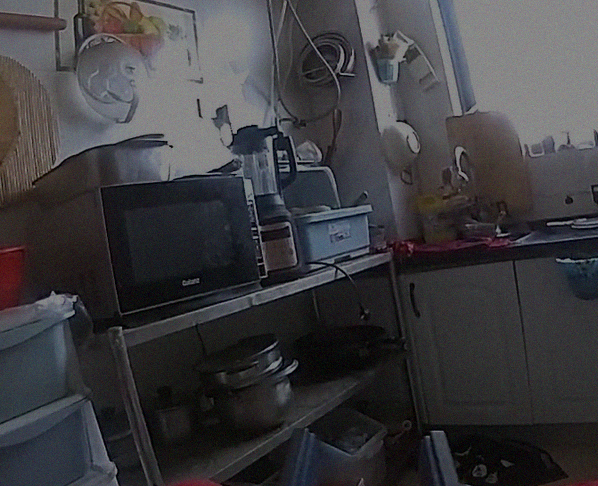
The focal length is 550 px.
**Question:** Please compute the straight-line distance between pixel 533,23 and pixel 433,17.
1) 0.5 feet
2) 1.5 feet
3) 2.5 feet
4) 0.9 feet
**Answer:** 2

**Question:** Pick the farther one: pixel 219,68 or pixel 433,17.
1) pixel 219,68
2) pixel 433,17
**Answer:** 2

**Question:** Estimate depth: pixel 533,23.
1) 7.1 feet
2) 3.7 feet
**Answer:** 1

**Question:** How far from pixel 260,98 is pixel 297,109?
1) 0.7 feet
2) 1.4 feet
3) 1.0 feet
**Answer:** 1

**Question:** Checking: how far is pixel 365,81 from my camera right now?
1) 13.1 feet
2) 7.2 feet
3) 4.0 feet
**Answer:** 2

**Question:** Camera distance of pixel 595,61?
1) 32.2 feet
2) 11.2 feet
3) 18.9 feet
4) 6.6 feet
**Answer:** 4

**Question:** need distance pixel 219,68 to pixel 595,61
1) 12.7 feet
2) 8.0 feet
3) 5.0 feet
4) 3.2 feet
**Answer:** 3

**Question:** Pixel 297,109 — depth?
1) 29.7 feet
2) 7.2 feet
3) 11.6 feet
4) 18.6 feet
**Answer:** 2

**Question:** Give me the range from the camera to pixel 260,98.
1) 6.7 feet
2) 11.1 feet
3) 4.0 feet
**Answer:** 1

